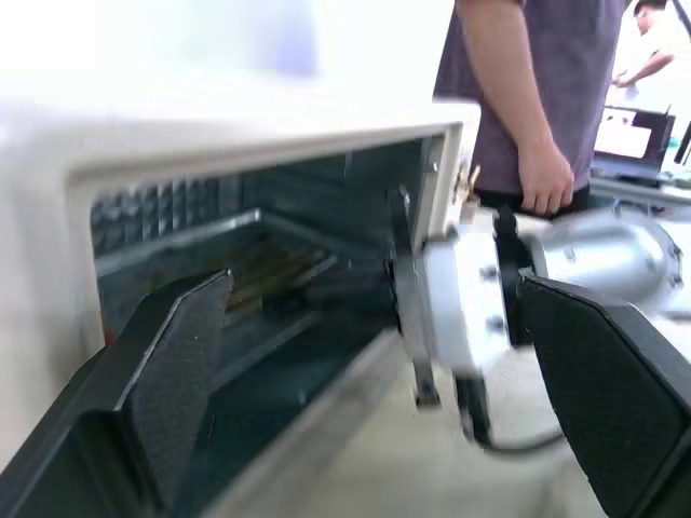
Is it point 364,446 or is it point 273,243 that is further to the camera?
point 273,243

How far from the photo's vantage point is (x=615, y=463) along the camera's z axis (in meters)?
0.07

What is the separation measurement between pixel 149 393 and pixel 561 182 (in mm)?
834

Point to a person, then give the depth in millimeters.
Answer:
(530,98), 737 millimeters

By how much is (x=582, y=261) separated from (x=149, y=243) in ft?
1.05

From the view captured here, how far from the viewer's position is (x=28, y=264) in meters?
0.09

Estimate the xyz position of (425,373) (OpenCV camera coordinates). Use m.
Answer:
(0.038, 0.054, 0.200)

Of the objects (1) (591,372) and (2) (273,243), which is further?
(2) (273,243)

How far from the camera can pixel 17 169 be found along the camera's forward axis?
8.2 centimetres

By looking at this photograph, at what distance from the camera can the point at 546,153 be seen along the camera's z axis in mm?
758

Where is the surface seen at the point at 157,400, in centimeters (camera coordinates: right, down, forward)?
(-2.8, 2.1, 6.4)

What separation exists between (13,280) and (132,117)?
0.04m

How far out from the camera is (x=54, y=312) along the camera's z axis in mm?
92

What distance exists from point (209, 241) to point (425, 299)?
274 mm

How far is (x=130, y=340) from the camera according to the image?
0.221 feet

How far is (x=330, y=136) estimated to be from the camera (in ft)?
0.56

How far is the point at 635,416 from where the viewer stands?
64 millimetres

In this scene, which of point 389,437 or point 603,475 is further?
point 389,437
